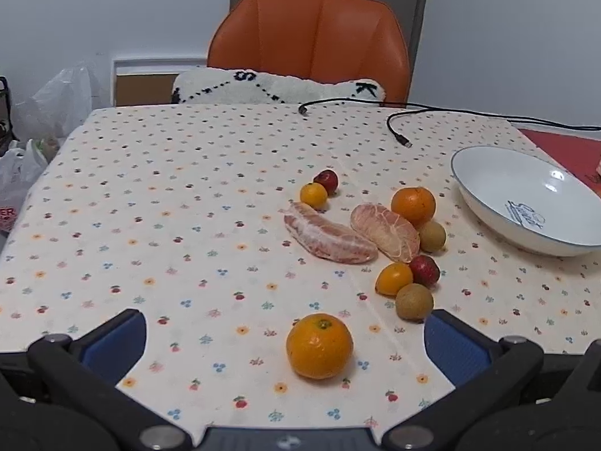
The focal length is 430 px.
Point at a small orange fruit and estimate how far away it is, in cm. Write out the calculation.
Pixel: (319, 342)
Opposite edges: (286, 346), (352, 346)
Size in the image = 352 - 286 = 66 px
Actual size ≈ 3.8 cm
Distance = focal length · actual size / size in the image = 430 · 3.8 / 66 = 24.8 cm
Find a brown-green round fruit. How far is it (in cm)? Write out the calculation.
Pixel: (413, 300)
Opposite edges: (414, 283), (414, 320)
Size in the image = 320 - 283 = 37 px
Actual size ≈ 2.6 cm
Distance = focal length · actual size / size in the image = 430 · 2.6 / 37 = 30.2 cm
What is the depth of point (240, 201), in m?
0.396
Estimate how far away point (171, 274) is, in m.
0.304
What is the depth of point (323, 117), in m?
0.613
